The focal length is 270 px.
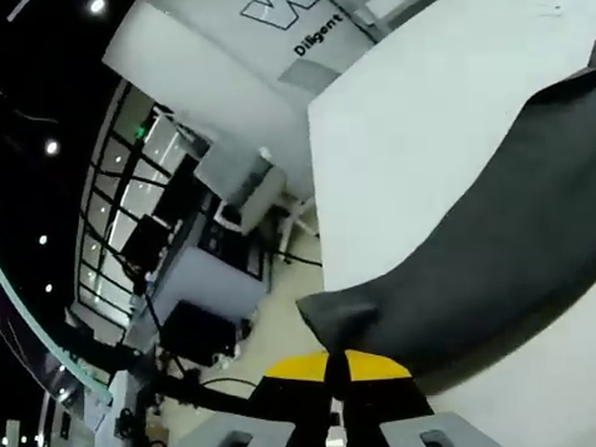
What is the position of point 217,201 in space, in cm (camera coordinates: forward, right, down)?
(198.2, -61.8, -17.0)

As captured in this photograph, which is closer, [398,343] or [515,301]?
[515,301]

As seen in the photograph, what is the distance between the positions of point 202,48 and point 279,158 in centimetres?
122.3

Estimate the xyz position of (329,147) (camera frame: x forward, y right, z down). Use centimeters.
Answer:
(43.5, 5.1, -12.8)

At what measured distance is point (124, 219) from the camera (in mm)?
3532

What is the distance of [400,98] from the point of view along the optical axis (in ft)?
1.092

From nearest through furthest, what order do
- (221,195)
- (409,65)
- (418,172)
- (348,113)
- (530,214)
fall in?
(530,214)
(418,172)
(409,65)
(348,113)
(221,195)

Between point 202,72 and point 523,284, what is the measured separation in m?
2.400

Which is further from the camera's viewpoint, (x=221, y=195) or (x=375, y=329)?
(x=221, y=195)

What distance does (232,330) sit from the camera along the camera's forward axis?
6.675ft

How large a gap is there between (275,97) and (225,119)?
1.516ft

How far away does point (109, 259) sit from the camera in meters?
4.008

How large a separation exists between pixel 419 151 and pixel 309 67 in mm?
1732

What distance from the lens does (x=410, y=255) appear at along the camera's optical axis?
0.164m

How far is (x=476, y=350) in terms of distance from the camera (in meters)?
0.102

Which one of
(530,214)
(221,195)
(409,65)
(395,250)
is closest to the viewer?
(530,214)

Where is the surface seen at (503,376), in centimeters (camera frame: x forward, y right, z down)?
(8.3, 9.6, 7.3)

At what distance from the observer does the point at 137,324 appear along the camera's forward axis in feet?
10.987

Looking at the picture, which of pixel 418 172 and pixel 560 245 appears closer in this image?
pixel 560 245

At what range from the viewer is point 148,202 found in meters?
3.386

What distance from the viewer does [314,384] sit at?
0.252 ft

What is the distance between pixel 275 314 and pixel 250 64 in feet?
6.832

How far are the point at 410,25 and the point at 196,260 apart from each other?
1.690 metres
